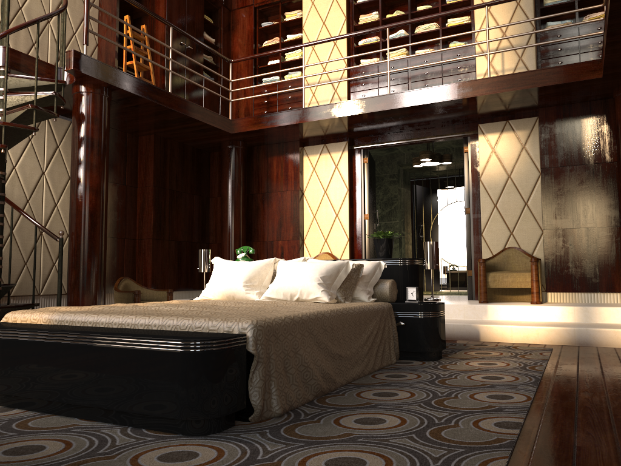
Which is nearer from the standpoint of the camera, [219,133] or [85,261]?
[85,261]

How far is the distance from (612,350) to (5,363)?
380 cm

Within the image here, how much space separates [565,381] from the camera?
107 inches

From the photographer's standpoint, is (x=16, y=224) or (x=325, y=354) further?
(x=16, y=224)

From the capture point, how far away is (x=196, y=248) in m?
6.84

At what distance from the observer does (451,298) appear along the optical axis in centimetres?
637

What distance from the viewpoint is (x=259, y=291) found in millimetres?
3399

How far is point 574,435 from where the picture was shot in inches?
70.7

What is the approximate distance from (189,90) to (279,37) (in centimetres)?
162

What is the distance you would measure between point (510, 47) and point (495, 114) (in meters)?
0.74

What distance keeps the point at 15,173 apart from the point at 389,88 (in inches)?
144

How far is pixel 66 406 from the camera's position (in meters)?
2.06

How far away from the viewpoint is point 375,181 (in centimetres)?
717

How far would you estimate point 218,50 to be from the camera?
7.23 metres

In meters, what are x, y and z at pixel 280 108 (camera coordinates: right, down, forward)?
(-0.39, -1.59, 6.91)

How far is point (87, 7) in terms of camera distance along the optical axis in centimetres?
450

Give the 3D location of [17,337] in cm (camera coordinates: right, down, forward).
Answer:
(-119, 42, 218)

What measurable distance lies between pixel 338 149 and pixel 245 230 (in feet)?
4.92

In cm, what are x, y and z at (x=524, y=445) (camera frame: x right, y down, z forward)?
(68, 67, 170)

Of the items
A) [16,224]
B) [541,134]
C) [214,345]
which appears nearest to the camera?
[214,345]

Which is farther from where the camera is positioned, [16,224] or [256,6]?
[256,6]

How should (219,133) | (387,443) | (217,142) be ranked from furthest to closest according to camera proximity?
(217,142) > (219,133) > (387,443)

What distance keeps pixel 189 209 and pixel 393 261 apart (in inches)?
146
